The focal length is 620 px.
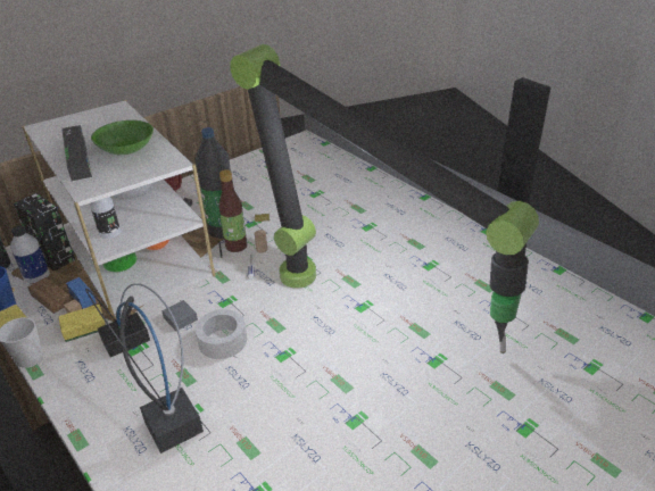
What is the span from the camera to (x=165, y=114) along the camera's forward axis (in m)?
2.101

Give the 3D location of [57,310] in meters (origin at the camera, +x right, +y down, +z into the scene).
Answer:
(-0.652, 0.158, 1.528)

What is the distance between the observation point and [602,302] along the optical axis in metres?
1.492

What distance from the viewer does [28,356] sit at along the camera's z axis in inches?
53.89

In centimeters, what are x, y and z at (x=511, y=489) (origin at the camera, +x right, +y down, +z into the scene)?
(33.1, 43.9, 110.9)

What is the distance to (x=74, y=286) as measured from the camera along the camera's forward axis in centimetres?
154.8

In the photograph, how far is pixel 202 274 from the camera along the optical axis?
5.289 feet

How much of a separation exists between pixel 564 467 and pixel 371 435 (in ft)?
1.194

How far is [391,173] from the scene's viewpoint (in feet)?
6.562

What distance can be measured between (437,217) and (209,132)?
686mm

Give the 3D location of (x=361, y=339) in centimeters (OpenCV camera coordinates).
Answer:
(7.7, 21.5, 142.2)

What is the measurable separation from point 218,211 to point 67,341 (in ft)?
1.645

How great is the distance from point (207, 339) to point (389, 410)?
0.425m

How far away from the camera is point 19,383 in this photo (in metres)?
2.210

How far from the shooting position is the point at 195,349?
4.642 feet

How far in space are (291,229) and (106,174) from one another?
0.432 m

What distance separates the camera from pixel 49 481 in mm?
2167

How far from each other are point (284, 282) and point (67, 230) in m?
0.679
